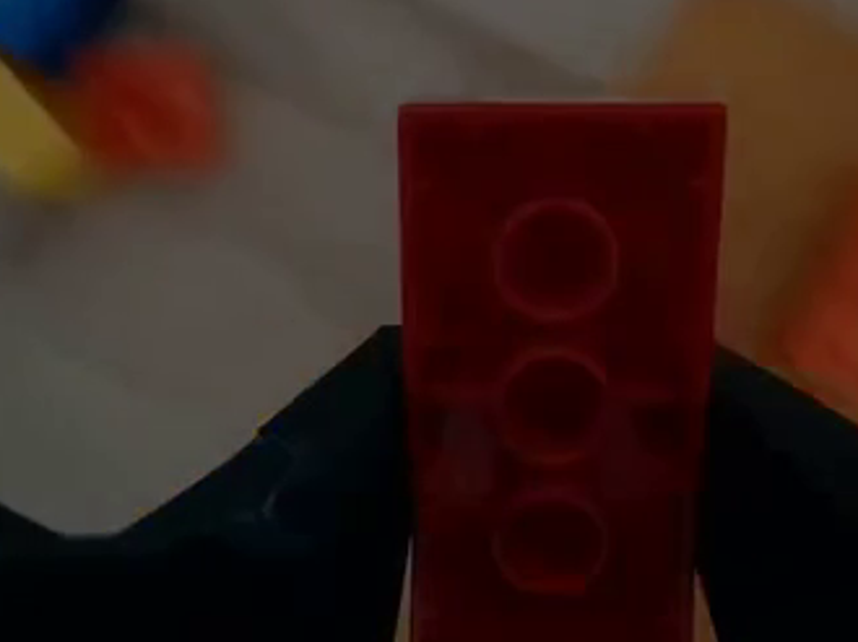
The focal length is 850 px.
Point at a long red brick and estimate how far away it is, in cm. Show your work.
Pixel: (557, 263)
Opposite edges: (404, 389), (708, 389)
Size in pixels = 708 - 404 = 304 px
Actual size ~ 3.1 cm
Distance from the camera = focal length * actual size / size in pixels = 850 * 3.1 / 304 = 8.7 cm
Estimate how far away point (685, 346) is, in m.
0.085
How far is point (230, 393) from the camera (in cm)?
26.1
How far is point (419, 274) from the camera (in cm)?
8.5
